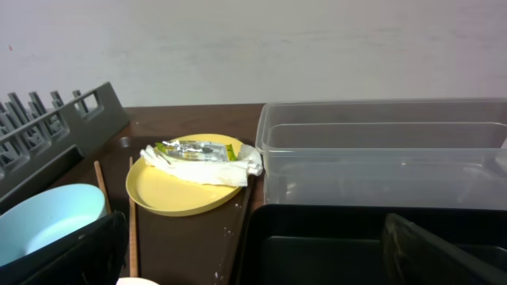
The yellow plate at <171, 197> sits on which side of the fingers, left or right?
left
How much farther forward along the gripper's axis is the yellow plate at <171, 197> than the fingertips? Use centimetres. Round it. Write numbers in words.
twenty-two centimetres
